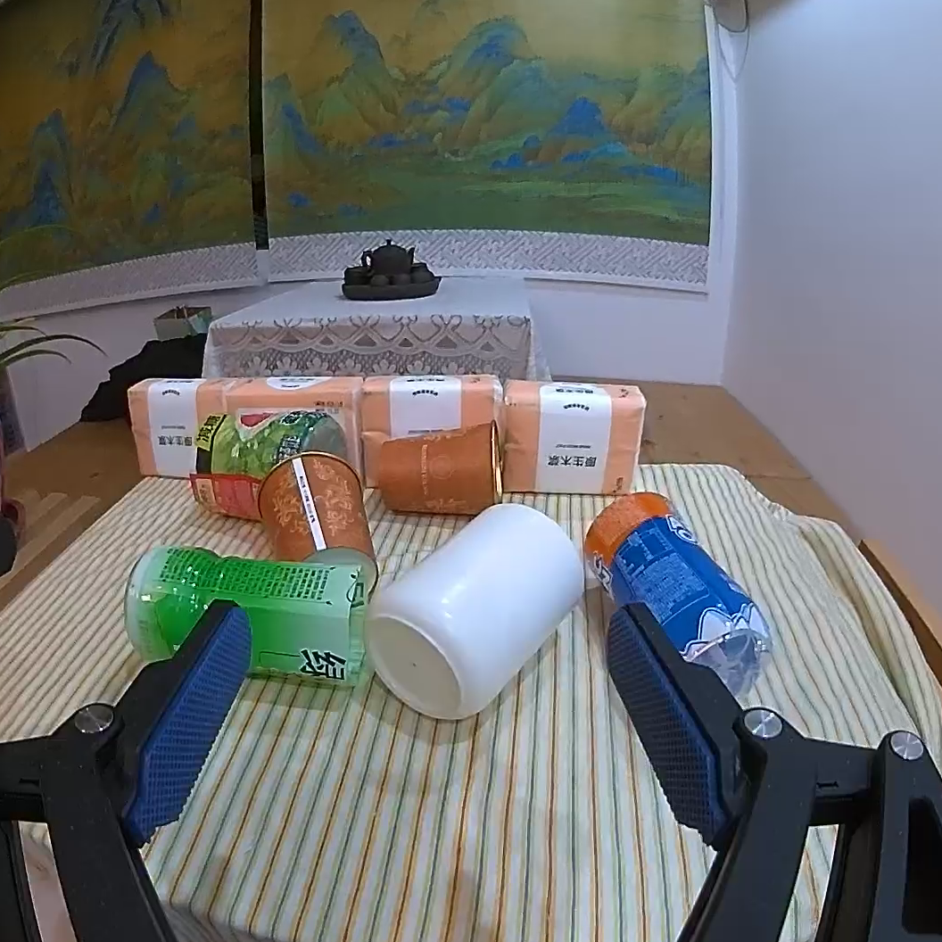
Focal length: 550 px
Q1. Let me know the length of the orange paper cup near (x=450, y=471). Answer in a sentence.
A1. The longest side of the orange paper cup near (x=450, y=471) is approximately 9.0 centimetres.

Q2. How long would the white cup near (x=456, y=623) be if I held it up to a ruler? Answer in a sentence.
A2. The span of the white cup near (x=456, y=623) along its longest direction is 11.3 centimetres.

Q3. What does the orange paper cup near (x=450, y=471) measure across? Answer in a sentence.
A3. In reality, the orange paper cup near (x=450, y=471) is 5.8 centimetres wide.

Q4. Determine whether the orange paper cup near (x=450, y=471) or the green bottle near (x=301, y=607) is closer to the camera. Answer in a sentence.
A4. Comparing the orange paper cup near (x=450, y=471) and the green bottle near (x=301, y=607), the smaller distance from the camera belongs to the green bottle.

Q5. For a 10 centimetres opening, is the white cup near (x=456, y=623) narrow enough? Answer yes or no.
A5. Yes.

